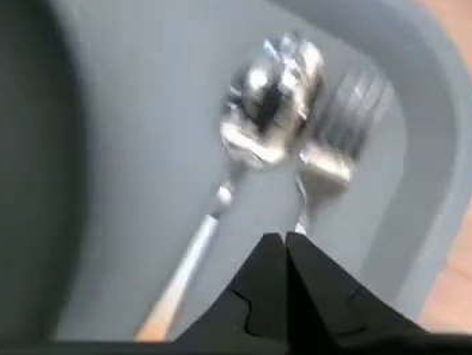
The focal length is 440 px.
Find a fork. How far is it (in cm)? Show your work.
Pixel: (352, 110)
Edges: (308, 139), (356, 162)
Size in pixels = sqrt((356 - 308)^2 + (162 - 139)^2) = 53 px
Real size ≈ 2.1 cm
Depth = focal length * real size / size in pixels = 440 * 2.1 / 53 = 17.4 cm
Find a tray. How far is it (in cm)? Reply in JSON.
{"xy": [171, 0], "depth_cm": 17.6}
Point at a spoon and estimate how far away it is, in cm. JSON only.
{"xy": [274, 89], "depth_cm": 17.3}
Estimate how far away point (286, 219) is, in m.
0.166
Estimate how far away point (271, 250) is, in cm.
9.2
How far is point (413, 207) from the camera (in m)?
0.170
